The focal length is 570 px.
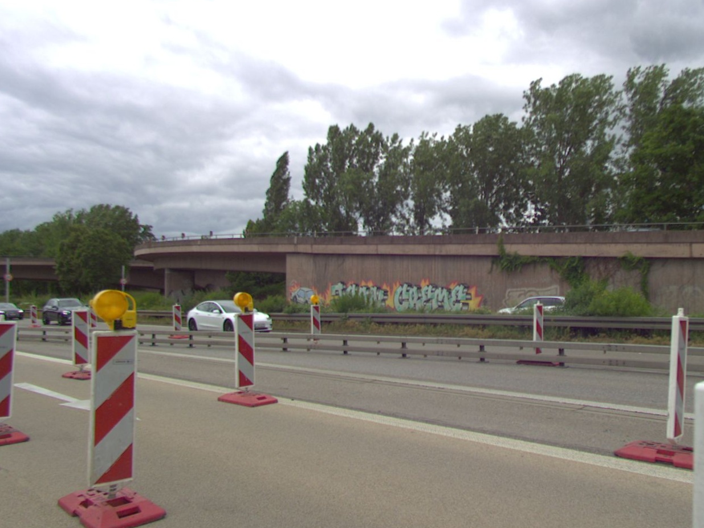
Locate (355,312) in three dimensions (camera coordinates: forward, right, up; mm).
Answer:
(23497, 173, -1952)

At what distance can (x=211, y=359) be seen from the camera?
1499 cm

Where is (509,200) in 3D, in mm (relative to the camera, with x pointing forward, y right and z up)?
(58291, 16428, 6393)

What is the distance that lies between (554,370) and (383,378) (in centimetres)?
346

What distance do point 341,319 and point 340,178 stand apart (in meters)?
42.5

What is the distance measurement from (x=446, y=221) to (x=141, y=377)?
4613cm

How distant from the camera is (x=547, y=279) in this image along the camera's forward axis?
2980cm

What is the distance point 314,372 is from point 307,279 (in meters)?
33.4

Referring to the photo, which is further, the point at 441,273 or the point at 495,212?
the point at 495,212

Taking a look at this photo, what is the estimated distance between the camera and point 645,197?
35.2 m

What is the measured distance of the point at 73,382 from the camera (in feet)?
36.5

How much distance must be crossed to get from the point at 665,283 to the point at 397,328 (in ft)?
44.9

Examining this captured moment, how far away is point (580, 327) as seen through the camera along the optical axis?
15852mm

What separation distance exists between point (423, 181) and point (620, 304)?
38012 millimetres

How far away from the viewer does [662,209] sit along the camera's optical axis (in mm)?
34724

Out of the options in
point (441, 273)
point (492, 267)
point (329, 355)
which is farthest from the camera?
point (441, 273)

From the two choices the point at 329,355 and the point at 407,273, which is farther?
the point at 407,273

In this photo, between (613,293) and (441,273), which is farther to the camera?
(441,273)

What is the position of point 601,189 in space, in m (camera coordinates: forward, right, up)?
(43.82, 19.90, 5.83)

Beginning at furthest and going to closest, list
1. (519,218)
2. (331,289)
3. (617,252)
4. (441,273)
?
1. (519,218)
2. (331,289)
3. (441,273)
4. (617,252)

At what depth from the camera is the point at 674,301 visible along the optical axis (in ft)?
81.7

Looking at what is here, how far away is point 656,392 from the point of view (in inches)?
321

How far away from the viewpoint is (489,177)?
52.4 metres
